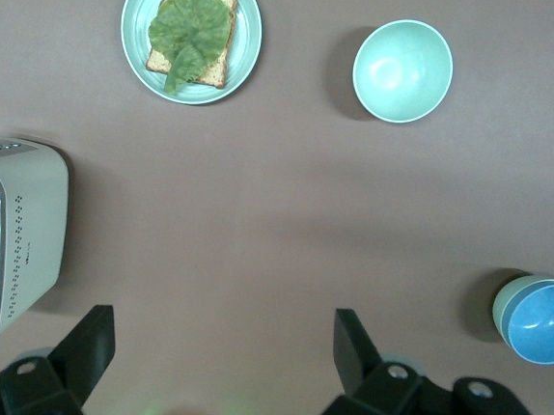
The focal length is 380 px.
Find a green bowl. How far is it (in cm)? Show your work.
Location: (402, 71)
Opposite edges: (402, 20), (402, 122)
Size in pixels = 122 − 20 = 102 px
Real size ≈ 13.6 cm
Distance from the camera = focal length × real size / size in pixels = 380 × 13.6 / 102 = 50.7 cm
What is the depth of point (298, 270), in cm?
62.3
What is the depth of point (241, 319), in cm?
64.3
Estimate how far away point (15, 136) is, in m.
0.58
